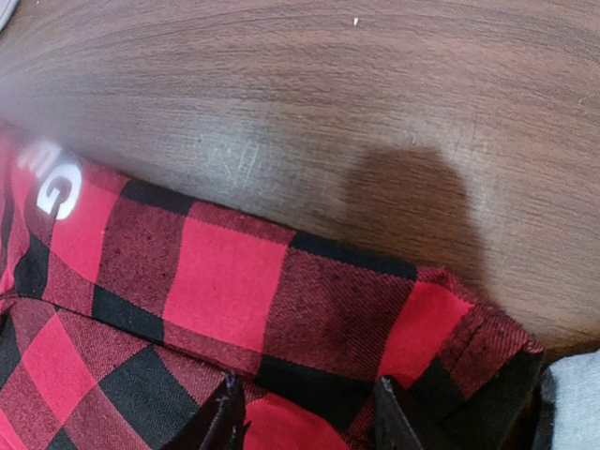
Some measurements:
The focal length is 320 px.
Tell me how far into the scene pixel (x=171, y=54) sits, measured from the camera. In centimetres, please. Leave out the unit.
11.9
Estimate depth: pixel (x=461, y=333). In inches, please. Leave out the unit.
3.0
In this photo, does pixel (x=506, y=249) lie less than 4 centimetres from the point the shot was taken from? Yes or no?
no
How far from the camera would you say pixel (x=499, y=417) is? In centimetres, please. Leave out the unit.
6.5
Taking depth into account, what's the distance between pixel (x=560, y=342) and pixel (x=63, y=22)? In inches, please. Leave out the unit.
13.4
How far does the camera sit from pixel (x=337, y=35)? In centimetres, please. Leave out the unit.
9.5
